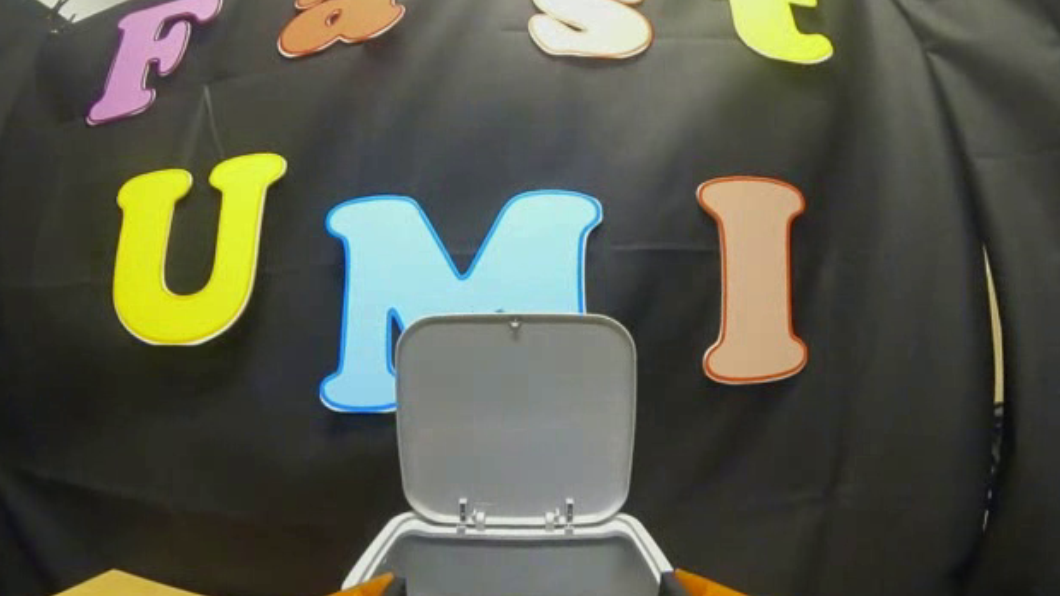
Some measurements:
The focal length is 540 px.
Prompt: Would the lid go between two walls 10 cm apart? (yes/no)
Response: no

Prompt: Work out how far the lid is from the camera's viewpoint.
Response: 42.1 cm

